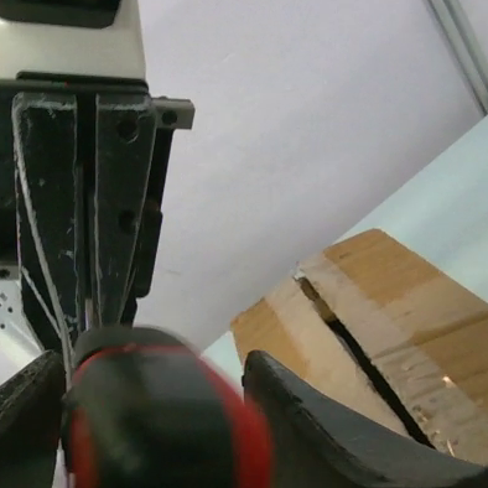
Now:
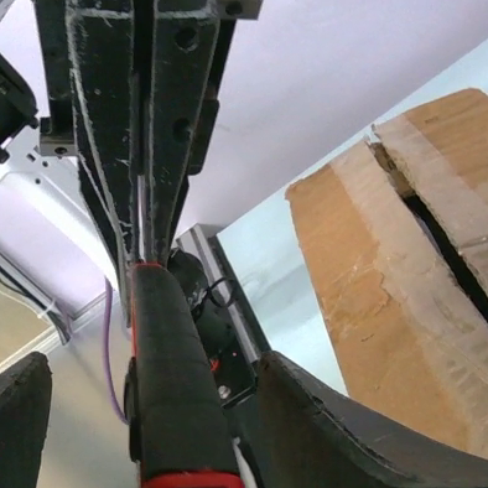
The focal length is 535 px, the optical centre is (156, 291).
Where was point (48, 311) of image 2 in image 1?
hidden
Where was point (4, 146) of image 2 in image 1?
out of view
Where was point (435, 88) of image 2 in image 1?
[359, 232]
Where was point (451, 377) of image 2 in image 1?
hidden
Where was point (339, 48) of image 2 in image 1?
[273, 202]
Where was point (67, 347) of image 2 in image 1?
out of view
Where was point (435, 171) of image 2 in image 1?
[349, 297]
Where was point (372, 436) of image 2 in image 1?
on the gripper
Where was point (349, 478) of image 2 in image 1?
on the gripper
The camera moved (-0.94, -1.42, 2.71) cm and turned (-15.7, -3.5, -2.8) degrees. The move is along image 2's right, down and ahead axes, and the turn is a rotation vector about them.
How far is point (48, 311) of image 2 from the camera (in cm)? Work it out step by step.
In image 1: hidden, so can't triangulate
Estimated depth ≈ 95.2 cm
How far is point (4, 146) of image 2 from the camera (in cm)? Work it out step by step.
In image 1: out of view, so can't triangulate
Estimated depth ≈ 49.4 cm
